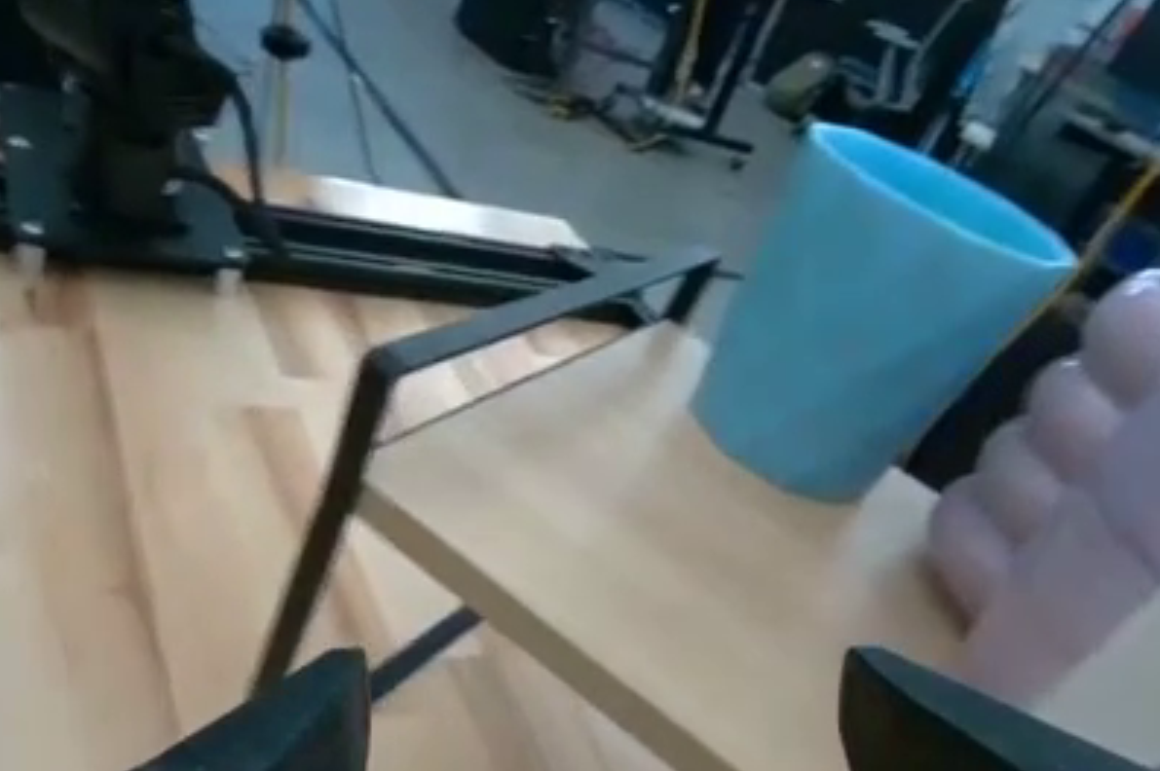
Q: open gripper how much for the blue mug, in cm? Roughly is fine. Number only.
A: 7
Q: What's the overall length of the blue mug, in cm? Roughly is fine. Number only.
A: 12
